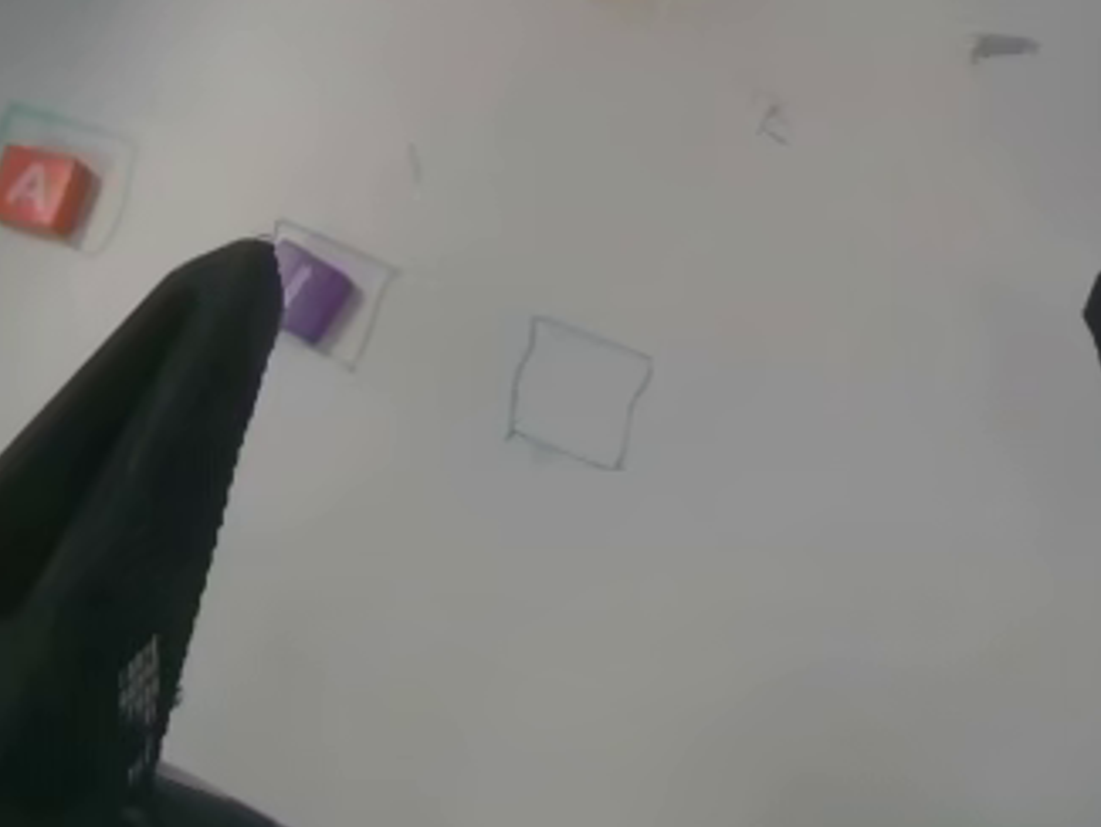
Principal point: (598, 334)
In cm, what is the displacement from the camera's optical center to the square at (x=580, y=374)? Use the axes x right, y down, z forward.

(-0.7, 1.6, 43.7)

